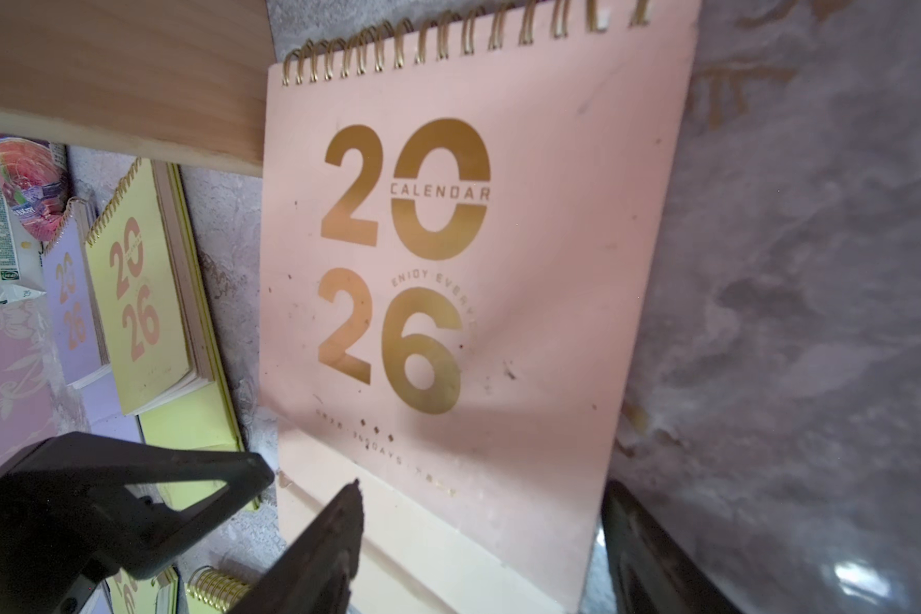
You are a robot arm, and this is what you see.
the move, not forward, that aims the claw at the peach-pink spiral-bound calendar seen at <468, 151> in cm?
0.3 left; 8.0 up
Determine if the end effector, advanced 7 cm along its pointing direction, would still be short of the peach-pink spiral-bound calendar seen at <468, 151>.
No
